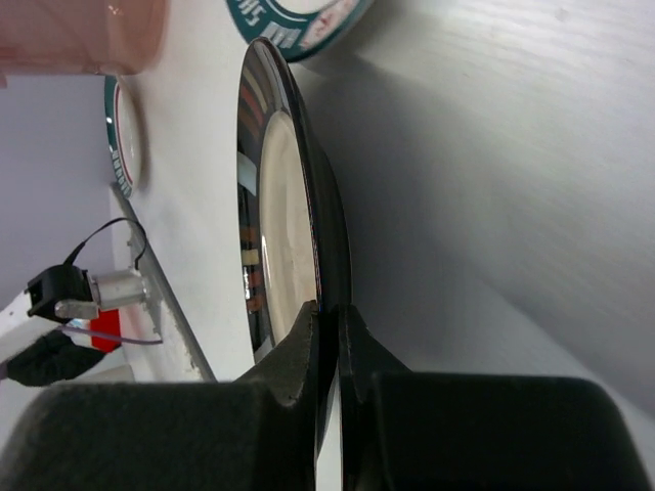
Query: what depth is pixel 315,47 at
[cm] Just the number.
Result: 19.0
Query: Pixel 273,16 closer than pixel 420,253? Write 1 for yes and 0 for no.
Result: 0
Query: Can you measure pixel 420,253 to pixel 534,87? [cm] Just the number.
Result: 8.3
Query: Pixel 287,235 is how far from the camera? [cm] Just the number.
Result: 25.3
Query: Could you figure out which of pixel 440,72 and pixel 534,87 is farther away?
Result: pixel 440,72
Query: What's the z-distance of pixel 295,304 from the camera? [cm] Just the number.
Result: 25.5
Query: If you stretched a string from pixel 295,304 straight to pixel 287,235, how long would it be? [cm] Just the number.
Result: 4.4
